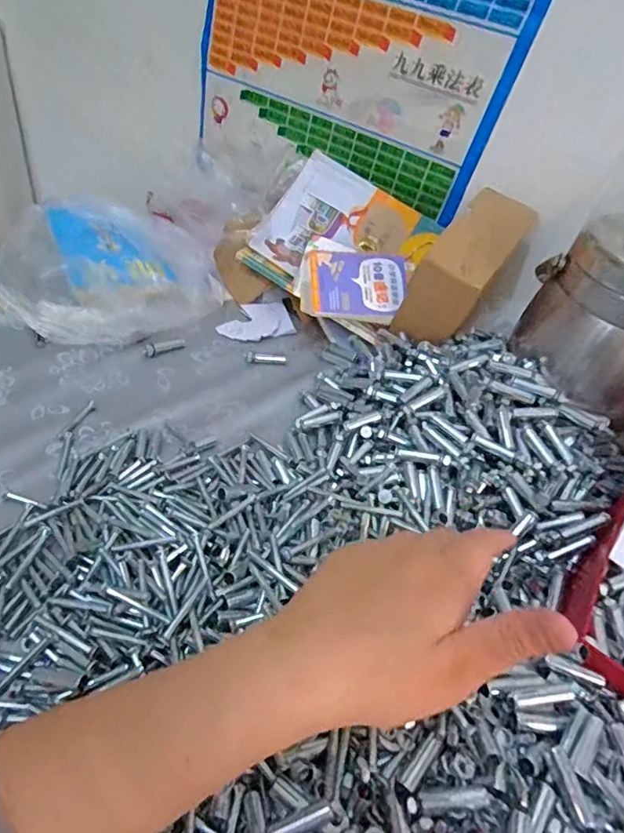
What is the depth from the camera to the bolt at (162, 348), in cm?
65.1
